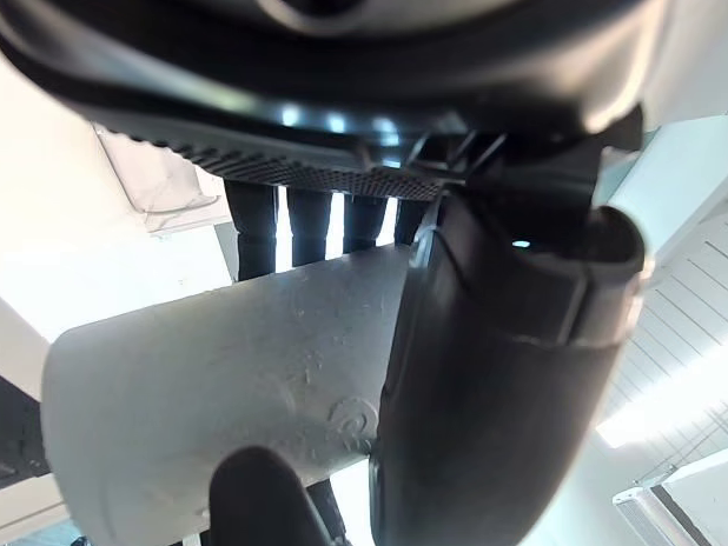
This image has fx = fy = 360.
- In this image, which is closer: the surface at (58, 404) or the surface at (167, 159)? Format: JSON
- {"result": "surface at (58, 404)"}
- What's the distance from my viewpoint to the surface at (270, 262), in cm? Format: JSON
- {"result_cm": 12.5}
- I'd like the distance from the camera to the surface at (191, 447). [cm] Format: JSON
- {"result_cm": 7.6}
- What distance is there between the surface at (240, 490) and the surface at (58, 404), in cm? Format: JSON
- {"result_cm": 4.4}
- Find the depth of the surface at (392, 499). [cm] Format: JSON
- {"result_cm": 6.9}
